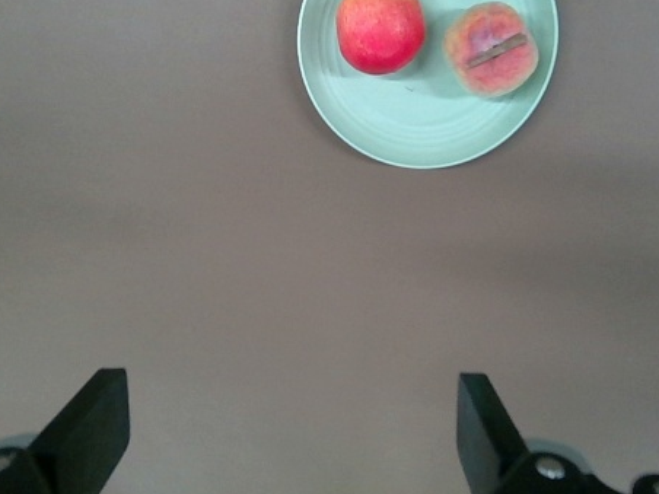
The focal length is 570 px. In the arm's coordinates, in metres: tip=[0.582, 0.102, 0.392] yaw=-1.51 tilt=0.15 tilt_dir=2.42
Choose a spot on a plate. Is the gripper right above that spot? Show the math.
Plate: pixel (410, 118)
Spot straight below the gripper: (362, 153)
Error right in the image ~ 0.044 m
Error up in the image ~ 0.031 m
Image right, in the arm's axes = (cos(yaw), sin(yaw)) = (cos(-1.51), sin(-1.51)) = (0.061, -0.998)
Image up, in the arm's axes = (-sin(yaw), cos(yaw)) = (0.998, 0.061)
Move = error right * image right + error up * image up = 0.044 * (0.061, -0.998) + 0.031 * (0.998, 0.061) = (0.034, -0.042) m
New position = tip + move = (0.582, 0.102) + (0.034, -0.042) = (0.616, 0.060) m
Distance to move = sqrt(0.034**2 + (-0.042)**2) = 0.054 m
Lined up (within 0.02 m)? 0.054 >= 0.02, so no
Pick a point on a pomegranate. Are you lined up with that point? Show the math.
Pomegranate: pixel (381, 21)
Spot straight below the gripper: (362, 153)
Error right in the image ~ 0.018 m
Error up in the image ~ 0.117 m
Image right, in the arm's axes = (cos(yaw), sin(yaw)) = (cos(-1.51), sin(-1.51)) = (0.061, -0.998)
Image up, in the arm's axes = (-sin(yaw), cos(yaw)) = (0.998, 0.061)
Move = error right * image right + error up * image up = 0.018 * (0.061, -0.998) + 0.117 * (0.998, 0.061) = (0.118, -0.011) m
New position = tip + move = (0.582, 0.102) + (0.118, -0.011) = (0.700, 0.091) m
Distance to move = sqrt(0.118**2 + (-0.011)**2) = 0.119 m
Lined up (within 0.02 m)? 0.119 >= 0.02, so no
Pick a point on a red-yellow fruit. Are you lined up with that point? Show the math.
Red-yellow fruit: pixel (492, 50)
Spot straight below the gripper: (362, 153)
Error right in the image ~ 0.107 m
Error up in the image ~ 0.093 m
Image right, in the arm's axes = (cos(yaw), sin(yaw)) = (cos(-1.51), sin(-1.51)) = (0.061, -0.998)
Image up, in the arm's axes = (-sin(yaw), cos(yaw)) = (0.998, 0.061)
Move = error right * image right + error up * image up = 0.107 * (0.061, -0.998) + 0.093 * (0.998, 0.061) = (0.099, -0.101) m
New position = tip + move = (0.582, 0.102) + (0.099, -0.101) = (0.681, 0.001) m
Distance to move = sqrt(0.099**2 + (-0.101)**2) = 0.141 m
Lined up (within 0.02 m)? 0.141 >= 0.02, so no
